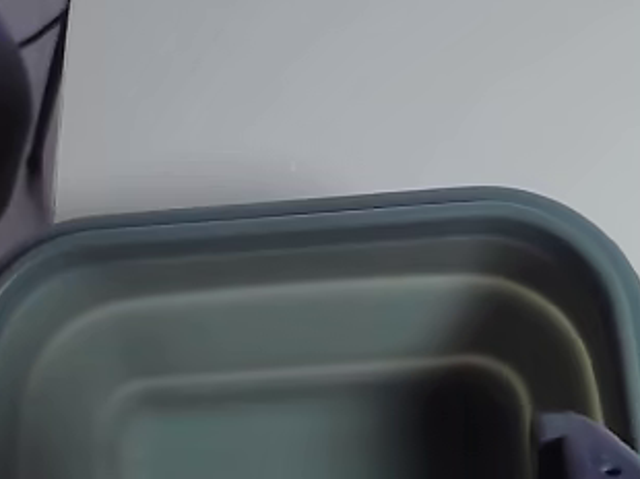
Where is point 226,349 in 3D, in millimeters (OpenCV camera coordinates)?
(-20, 23, 239)

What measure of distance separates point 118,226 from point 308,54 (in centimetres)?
12.8

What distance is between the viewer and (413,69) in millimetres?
313

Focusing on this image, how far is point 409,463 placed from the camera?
24.4cm

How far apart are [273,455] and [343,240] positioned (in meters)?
0.065

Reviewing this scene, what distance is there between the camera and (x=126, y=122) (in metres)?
0.312

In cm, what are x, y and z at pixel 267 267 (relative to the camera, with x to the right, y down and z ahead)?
(-1.0, 0.5, 21.2)

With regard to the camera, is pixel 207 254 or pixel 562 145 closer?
pixel 207 254

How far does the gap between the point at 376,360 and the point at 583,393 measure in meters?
0.054

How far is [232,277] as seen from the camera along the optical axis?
214mm

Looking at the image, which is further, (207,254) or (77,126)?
(77,126)

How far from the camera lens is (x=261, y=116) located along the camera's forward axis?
1.015ft

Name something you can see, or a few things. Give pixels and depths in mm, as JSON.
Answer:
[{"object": "container", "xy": [335, 215], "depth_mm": 204}]

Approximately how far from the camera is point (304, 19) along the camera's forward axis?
12.81 inches

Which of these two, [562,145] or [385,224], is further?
[562,145]

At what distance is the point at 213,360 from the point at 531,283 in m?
0.072

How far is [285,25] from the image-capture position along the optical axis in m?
0.325

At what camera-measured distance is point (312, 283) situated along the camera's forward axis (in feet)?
0.714
